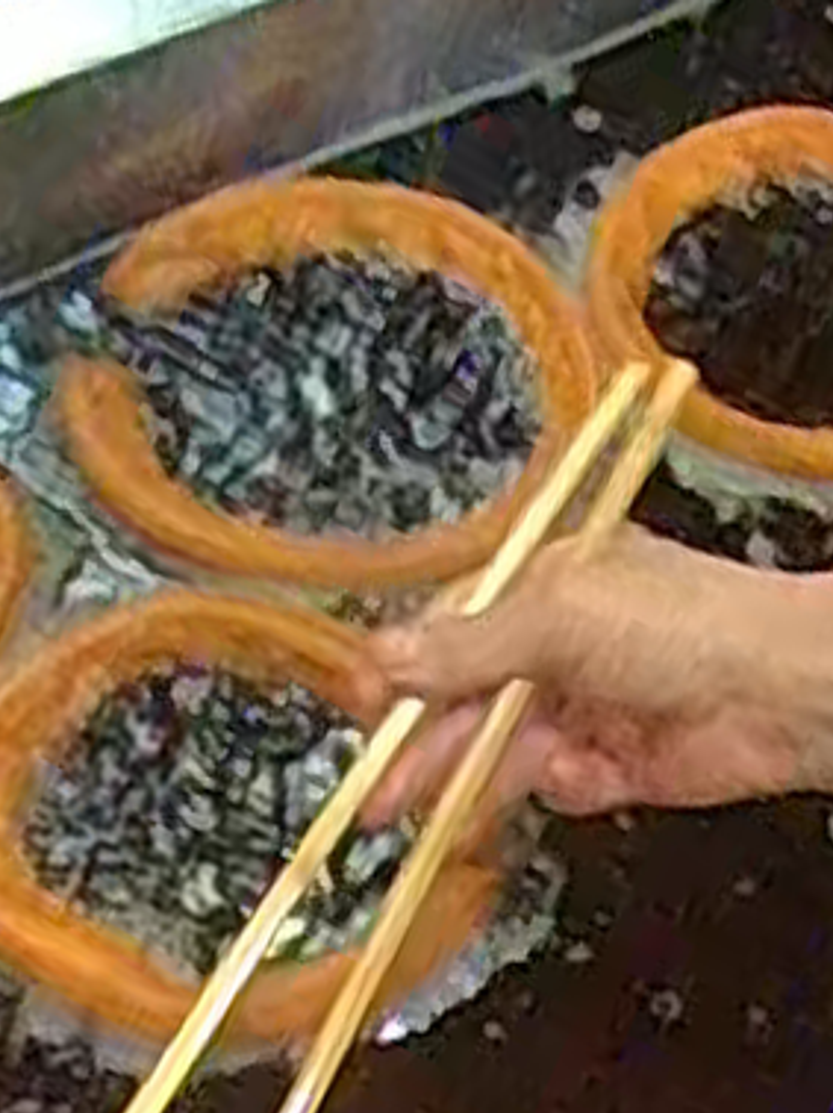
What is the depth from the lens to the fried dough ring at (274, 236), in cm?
73.3
